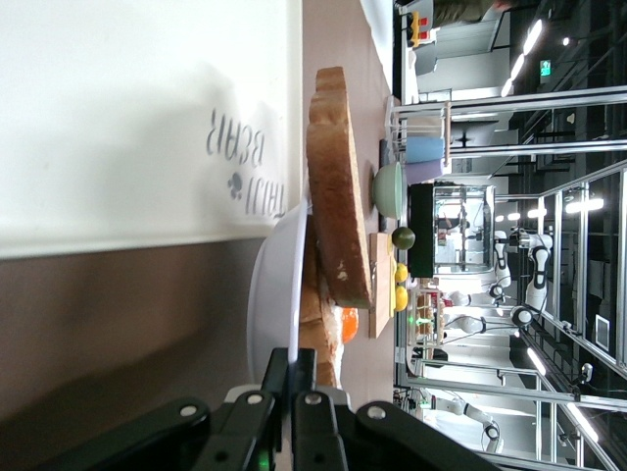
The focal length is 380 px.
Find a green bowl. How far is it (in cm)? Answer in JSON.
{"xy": [388, 179], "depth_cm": 83.8}
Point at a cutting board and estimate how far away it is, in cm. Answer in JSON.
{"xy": [382, 252], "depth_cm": 91.9}
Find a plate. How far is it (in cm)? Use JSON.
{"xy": [277, 272], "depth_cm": 17.1}
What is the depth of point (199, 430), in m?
0.108
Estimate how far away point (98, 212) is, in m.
0.160
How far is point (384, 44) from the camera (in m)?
1.088
